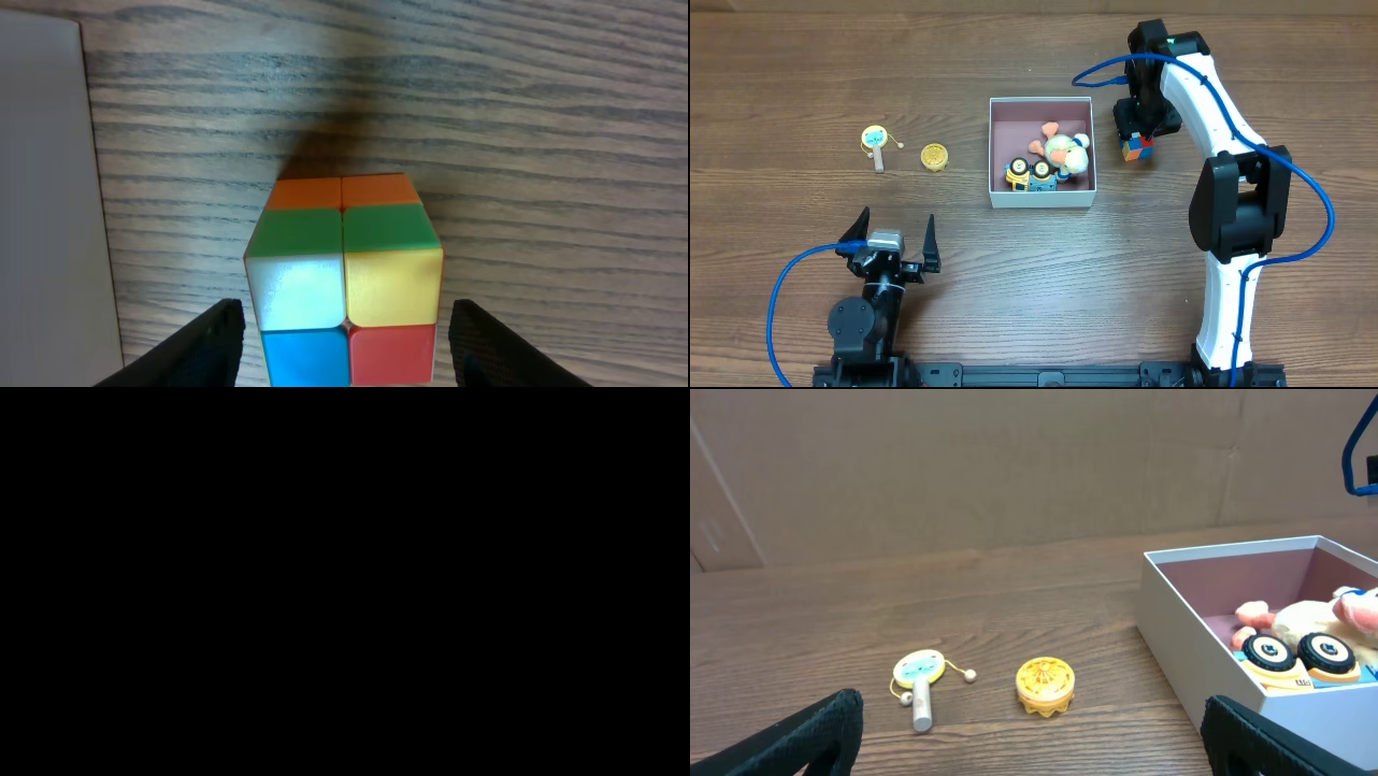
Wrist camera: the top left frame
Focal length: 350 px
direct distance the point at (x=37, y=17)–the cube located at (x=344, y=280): 108 millimeters
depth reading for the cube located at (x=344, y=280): 85 millimeters
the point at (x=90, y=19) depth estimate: 108 millimeters
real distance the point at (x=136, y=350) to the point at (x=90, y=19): 143 millimeters
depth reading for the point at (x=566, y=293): 155 millimeters
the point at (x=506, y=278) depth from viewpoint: 151 millimeters
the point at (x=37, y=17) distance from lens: 94 millimeters
